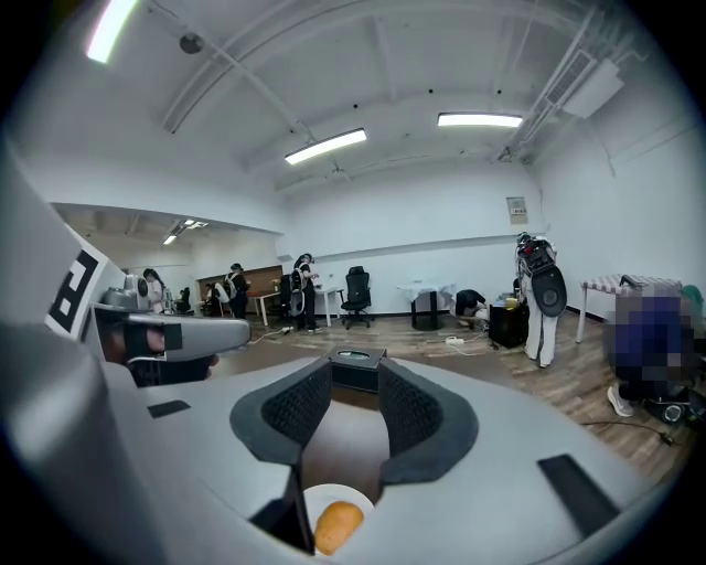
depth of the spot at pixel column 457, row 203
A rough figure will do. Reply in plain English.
Seen from the camera, the spot at pixel column 457, row 203 lies at a depth of 278 cm.

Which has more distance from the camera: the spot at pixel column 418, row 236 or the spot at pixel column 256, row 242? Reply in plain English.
As for the spot at pixel column 256, row 242 and the spot at pixel column 418, row 236, the farther away is the spot at pixel column 256, row 242.

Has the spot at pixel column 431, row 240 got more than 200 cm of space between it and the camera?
yes

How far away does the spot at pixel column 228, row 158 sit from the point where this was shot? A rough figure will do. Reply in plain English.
The depth at the spot at pixel column 228, row 158 is 221 cm.

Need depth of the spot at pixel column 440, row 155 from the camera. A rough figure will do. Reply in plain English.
Along the camera's viewing axis, the spot at pixel column 440, row 155 is 252 cm out.

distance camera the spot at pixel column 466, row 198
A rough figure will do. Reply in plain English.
Measured from the camera, the spot at pixel column 466, row 198 is 271 cm away.

